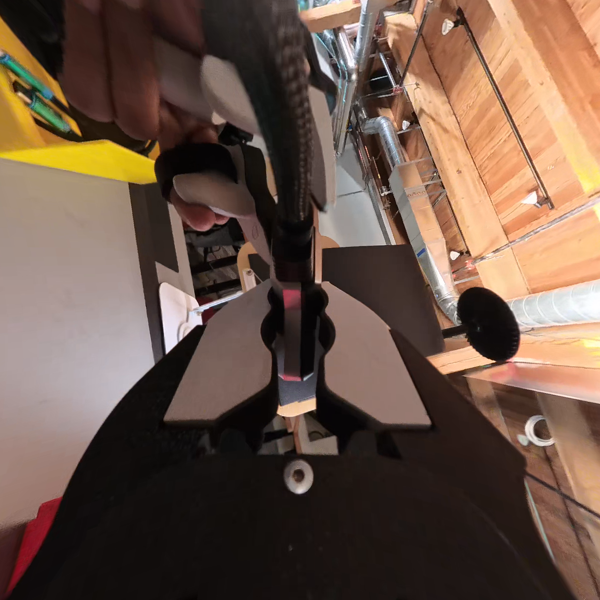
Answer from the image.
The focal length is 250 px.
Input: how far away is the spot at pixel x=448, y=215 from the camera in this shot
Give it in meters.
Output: The camera is 3.783 m from the spot at pixel x=448, y=215.
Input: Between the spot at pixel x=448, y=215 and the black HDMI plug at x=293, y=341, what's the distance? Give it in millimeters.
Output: Close to 4491 mm.
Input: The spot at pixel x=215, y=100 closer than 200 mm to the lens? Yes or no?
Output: Yes.
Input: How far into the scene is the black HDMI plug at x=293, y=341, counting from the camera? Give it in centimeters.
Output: Its depth is about 10.6 cm.
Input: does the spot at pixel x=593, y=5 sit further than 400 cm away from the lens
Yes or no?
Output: No.
